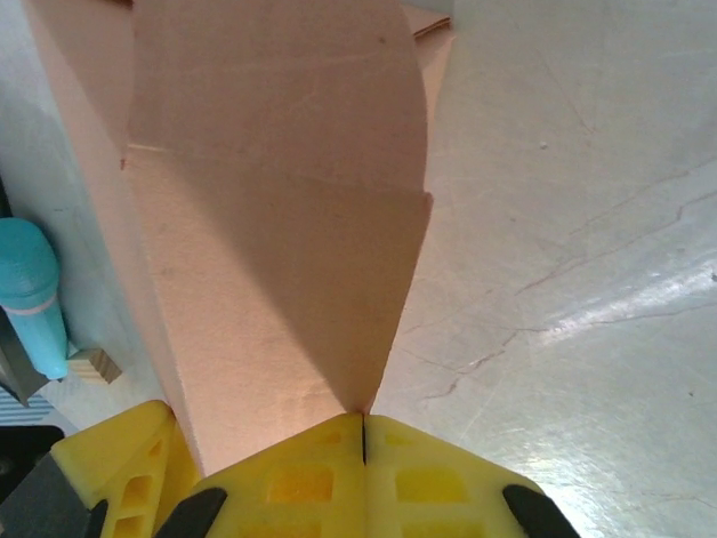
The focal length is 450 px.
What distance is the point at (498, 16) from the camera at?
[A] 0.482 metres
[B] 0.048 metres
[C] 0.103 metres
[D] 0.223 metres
C

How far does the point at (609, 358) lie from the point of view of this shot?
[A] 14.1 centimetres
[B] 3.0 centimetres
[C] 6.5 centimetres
A

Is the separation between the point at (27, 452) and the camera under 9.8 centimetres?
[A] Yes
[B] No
B

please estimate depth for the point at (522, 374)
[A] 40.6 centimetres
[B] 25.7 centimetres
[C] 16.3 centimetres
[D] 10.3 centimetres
C

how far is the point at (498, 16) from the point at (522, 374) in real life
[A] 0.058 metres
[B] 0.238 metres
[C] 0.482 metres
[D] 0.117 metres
D

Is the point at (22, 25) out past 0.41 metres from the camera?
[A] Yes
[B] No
B

